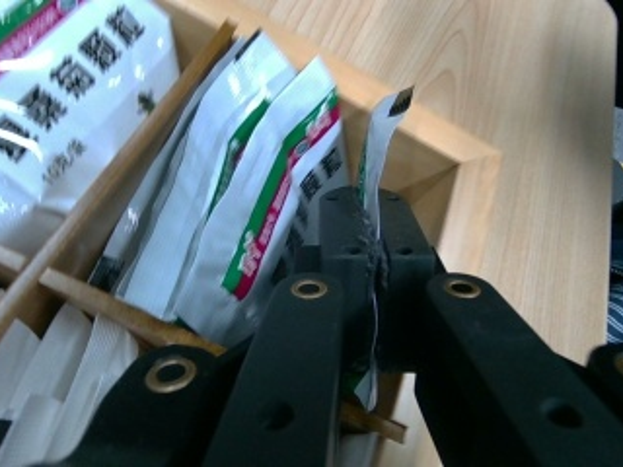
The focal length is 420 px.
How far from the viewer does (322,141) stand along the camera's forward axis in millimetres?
107

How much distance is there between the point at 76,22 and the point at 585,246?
0.239 m

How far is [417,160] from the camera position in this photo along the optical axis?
0.114m

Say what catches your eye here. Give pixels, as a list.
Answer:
- dividers (100,292)
- single white packet (382,154)

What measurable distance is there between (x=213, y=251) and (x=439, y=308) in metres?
0.041

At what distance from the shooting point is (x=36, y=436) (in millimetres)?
64

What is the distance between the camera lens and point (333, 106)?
10.6 centimetres

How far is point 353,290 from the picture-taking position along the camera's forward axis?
0.080 meters

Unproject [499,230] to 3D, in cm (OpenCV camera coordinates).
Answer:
(9.3, -0.1, 20.5)

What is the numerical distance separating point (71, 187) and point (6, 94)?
0.068ft

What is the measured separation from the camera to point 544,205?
221 millimetres

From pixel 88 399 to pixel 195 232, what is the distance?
32mm

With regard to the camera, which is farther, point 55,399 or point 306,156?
point 306,156

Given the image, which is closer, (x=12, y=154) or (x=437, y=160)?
(x=12, y=154)

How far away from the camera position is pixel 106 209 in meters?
0.082

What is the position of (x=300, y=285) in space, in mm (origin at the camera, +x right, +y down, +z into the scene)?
(-2, 9, 75)

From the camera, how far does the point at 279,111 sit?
9.9 cm

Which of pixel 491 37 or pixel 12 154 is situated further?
pixel 491 37
